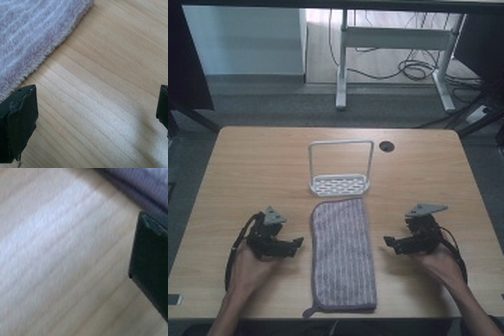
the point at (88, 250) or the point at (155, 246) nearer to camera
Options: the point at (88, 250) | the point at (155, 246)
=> the point at (155, 246)
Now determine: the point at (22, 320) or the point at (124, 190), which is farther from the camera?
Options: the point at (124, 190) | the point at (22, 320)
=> the point at (124, 190)
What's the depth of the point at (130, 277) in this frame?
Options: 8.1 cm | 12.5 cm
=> 12.5 cm
